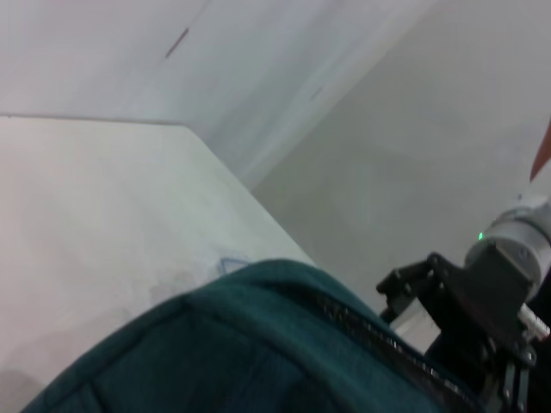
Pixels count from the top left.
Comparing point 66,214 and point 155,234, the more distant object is point 155,234.
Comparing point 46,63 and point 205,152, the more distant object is point 205,152.
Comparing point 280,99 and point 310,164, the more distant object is point 310,164.
